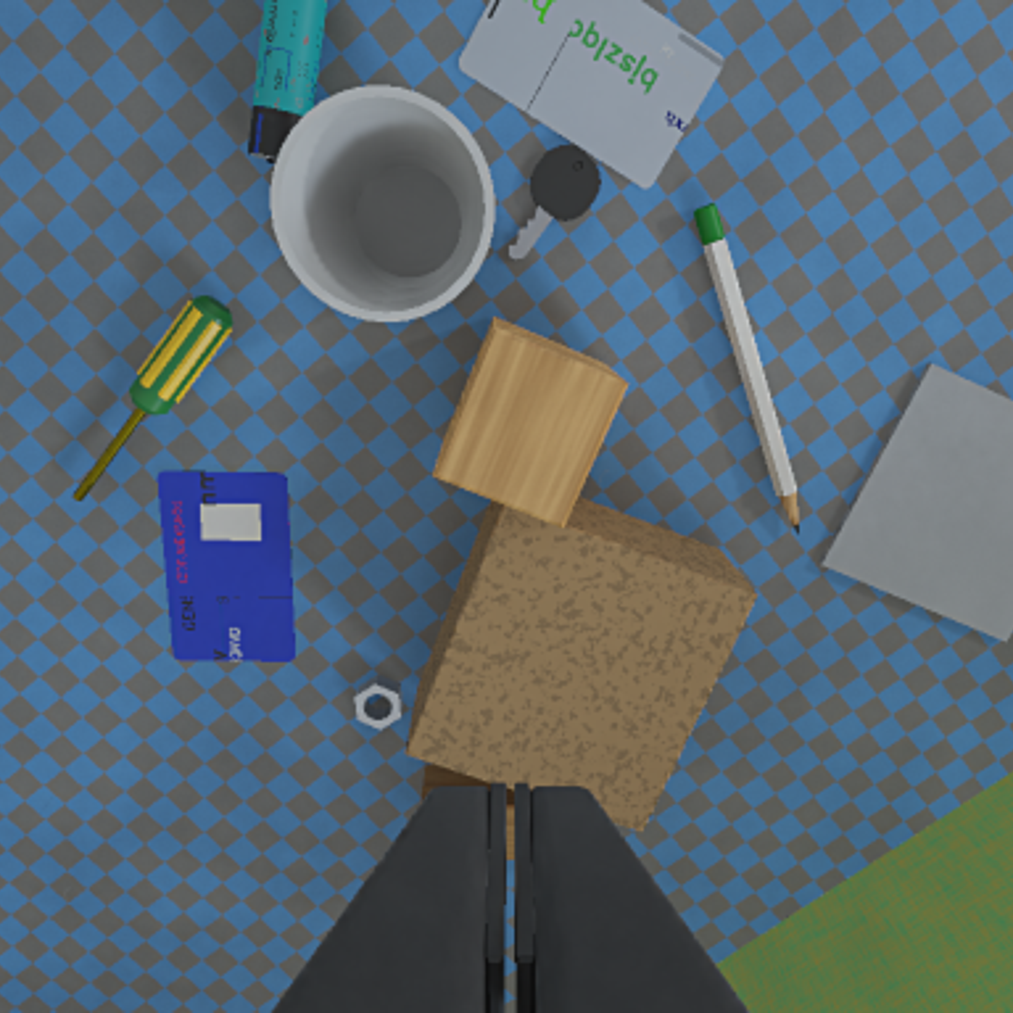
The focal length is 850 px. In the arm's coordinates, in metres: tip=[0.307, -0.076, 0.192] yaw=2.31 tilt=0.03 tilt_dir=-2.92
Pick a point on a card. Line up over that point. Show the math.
Card: at (597, 75)
Where the gripper would land: (500, 433)
Offset right in the image ≈ 0.037 m
Offset up in the image ≈ 0.123 m
Image right, in the arm's axes = (cos(yaw), sin(yaw)) = (cos(2.31), sin(2.31)) = (-0.674, 0.739)
Image up, in the arm's axes = (-sin(yaw), cos(yaw)) = (-0.739, -0.674)
Move = offset right · image right + offset up · image up = 0.037 · (-0.674, 0.739) + 0.123 · (-0.739, -0.674) = (-0.116, -0.056) m
Target = tip + move = (0.307, -0.076) + (-0.116, -0.056) = (0.191, -0.132) m
Length of the move = √((-0.116)² + (-0.056)²) = 0.129 m
Lined up to begin with (within 0.02 m)? 0.129 ≥ 0.02, so no
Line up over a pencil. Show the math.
Pencil: at (747, 357)
Where the gripper would land: (500, 433)
Offset right in the image ≈ 0.100 m
Offset up in the image ≈ 0.020 m
Image right, in the arm's axes = (cos(yaw), sin(yaw)) = (cos(2.31), sin(2.31)) = (-0.674, 0.739)
Image up, in the arm's axes = (-sin(yaw), cos(yaw)) = (-0.739, -0.674)
Move = offset right · image right + offset up · image up = 0.100 · (-0.674, 0.739) + 0.020 · (-0.739, -0.674) = (-0.082, 0.060) m
Target = tip + move = (0.307, -0.076) + (-0.082, 0.060) = (0.225, -0.016) m
Length of the move = √((-0.082)² + 0.060²) = 0.102 m
Lined up to begin with (within 0.02 m)? 0.102 ≥ 0.02, so no
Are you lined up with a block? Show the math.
Block: at (528, 423)
Where the gripper would land: (500, 433)
Offset right in the image ≈ 0.010 m
Offset up in the image ≈ 0.003 m
Image right, in the arm's axes = (cos(yaw), sin(yaw)) = (cos(2.31), sin(2.31)) = (-0.674, 0.739)
Image up, in the arm's axes = (-sin(yaw), cos(yaw)) = (-0.739, -0.674)
Move = offset right · image right + offset up · image up = 0.010 · (-0.674, 0.739) + 0.003 · (-0.739, -0.674) = (-0.009, 0.005) m
Target = tip + move = (0.307, -0.076) + (-0.009, 0.005) = (0.298, -0.071) m
Length of the move = √((-0.009)² + 0.005²) = 0.010 m
Lined up (within 0.02 m)? 0.010 < 0.02, so yes
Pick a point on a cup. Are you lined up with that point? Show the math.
Cup: at (383, 204)
Where the gripper would land: (500, 433)
Offset right in the image ≈ -0.045 m
Offset up in the image ≈ 0.077 m
Image right, in the arm's axes = (cos(yaw), sin(yaw)) = (cos(2.31), sin(2.31)) = (-0.674, 0.739)
Image up, in the arm's axes = (-sin(yaw), cos(yaw)) = (-0.739, -0.674)
Move = offset right · image right + offset up · image up = -0.045 · (-0.674, 0.739) + 0.077 · (-0.739, -0.674) = (-0.027, -0.085) m
Target = tip + move = (0.307, -0.076) + (-0.027, -0.085) = (0.280, -0.161) m
Length of the move = √((-0.027)² + (-0.085)²) = 0.089 m
Lined up (within 0.02 m)? 0.089 ≥ 0.02, so no
